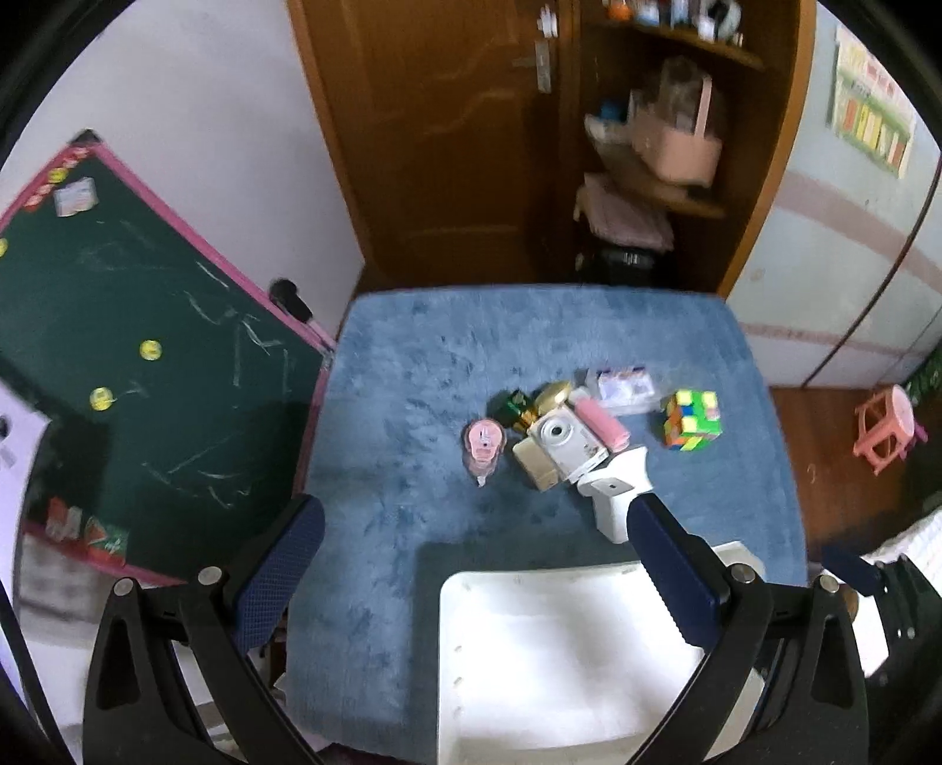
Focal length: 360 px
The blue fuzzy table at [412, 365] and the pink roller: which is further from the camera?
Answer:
the blue fuzzy table
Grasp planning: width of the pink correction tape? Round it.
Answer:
4 centimeters
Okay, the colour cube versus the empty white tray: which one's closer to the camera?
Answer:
the empty white tray
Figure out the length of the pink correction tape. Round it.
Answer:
7 centimeters
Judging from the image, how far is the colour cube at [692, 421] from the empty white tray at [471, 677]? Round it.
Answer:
36 centimeters
